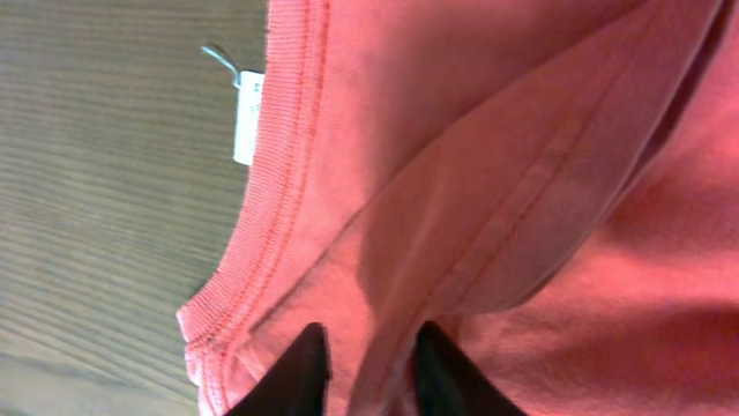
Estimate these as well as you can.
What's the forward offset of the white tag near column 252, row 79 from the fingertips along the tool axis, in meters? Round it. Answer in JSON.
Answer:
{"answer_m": 0.06}
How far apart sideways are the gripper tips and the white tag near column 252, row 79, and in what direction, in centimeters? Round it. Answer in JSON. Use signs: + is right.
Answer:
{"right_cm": -4}
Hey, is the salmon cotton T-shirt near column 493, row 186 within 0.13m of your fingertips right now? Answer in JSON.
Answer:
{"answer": true}
